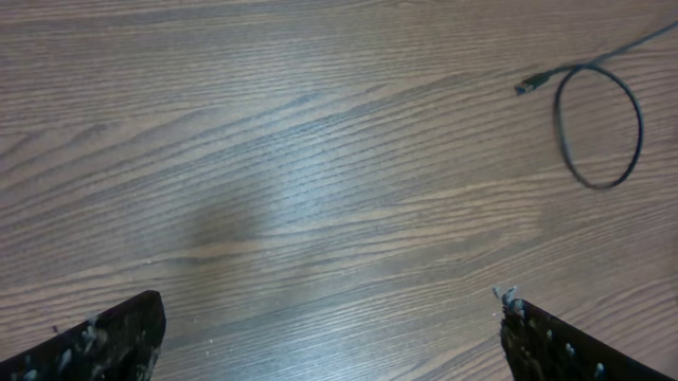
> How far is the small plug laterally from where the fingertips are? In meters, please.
0.225 meters right.
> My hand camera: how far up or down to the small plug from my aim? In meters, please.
0.015 meters up.
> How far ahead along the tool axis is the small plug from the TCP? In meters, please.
0.336 meters.
